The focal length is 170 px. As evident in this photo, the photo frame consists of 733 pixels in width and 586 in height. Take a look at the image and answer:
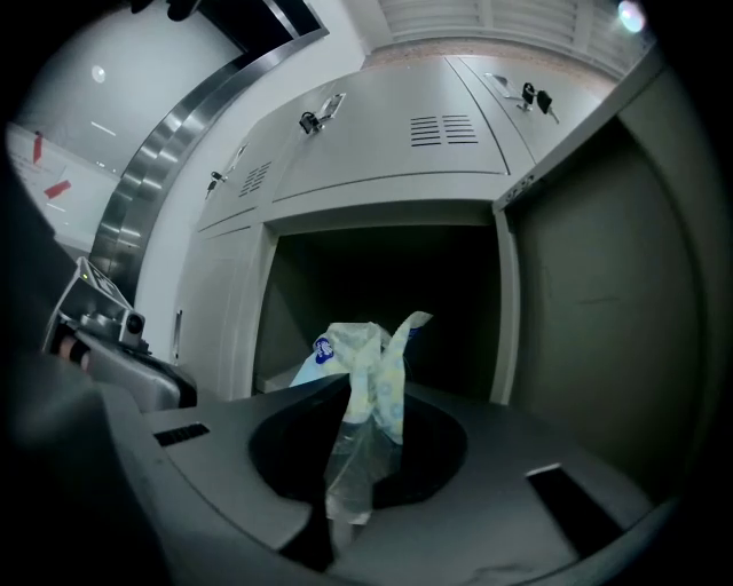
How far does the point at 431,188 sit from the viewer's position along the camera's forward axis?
12.6 centimetres

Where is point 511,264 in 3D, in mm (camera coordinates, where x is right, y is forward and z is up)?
(95, 91, 17)

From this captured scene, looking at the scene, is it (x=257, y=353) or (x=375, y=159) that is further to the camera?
(x=257, y=353)

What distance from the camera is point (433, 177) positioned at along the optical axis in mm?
127

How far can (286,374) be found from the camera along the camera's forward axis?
257mm

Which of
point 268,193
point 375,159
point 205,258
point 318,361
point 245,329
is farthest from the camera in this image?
point 205,258

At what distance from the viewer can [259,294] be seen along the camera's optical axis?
0.197m

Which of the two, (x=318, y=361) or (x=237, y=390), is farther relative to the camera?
(x=237, y=390)

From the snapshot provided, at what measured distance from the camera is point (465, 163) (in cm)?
11.9

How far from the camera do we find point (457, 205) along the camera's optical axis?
121 mm

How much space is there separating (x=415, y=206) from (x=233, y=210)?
302 millimetres

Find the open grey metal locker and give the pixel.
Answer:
(594, 286)

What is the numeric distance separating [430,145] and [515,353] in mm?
191

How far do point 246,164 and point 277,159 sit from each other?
13.6cm

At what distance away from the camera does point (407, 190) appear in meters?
0.134

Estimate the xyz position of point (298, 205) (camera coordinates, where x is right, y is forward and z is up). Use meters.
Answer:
(-0.075, 0.177, 0.098)

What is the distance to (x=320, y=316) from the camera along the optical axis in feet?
1.239

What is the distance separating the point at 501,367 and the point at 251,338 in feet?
0.811
